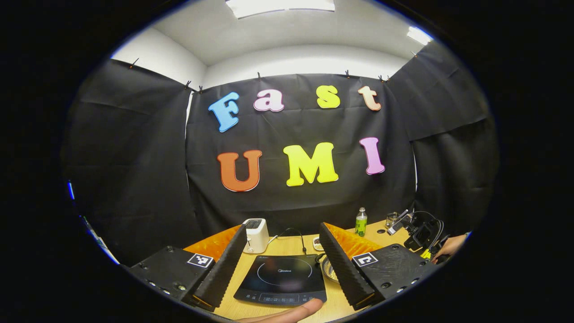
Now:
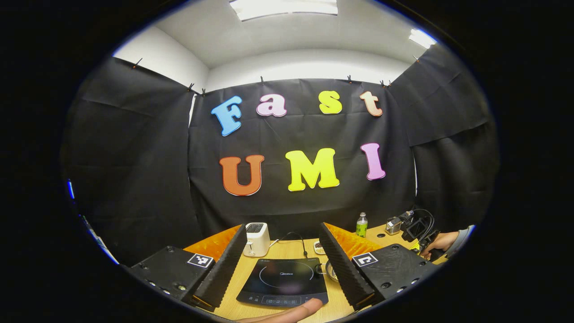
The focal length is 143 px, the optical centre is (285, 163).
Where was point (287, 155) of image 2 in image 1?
[285, 150]
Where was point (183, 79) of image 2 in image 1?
[180, 77]
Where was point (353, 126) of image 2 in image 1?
[351, 120]
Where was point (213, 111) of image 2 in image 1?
[210, 107]
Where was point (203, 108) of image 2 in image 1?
[200, 105]
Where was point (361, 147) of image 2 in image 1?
[360, 141]
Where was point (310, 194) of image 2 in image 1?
[309, 189]
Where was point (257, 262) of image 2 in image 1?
[255, 259]
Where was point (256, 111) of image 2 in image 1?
[253, 106]
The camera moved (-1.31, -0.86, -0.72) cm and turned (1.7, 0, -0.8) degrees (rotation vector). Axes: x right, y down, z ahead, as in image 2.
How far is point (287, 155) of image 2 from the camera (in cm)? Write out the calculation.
In image 1: (285, 150)
Lens distortion: small
Without the rotation = (285, 150) rotated by (-1.7, 0, 0.8) degrees = (285, 154)
Parallax in x = 285 - 287 = -2 px, too small to triangulate
Depth by eye ≈ 93.7 cm
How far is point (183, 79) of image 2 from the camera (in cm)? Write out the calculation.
In image 1: (180, 77)
Lens distortion: too large to triangulate
Depth by eye ≈ 115.0 cm
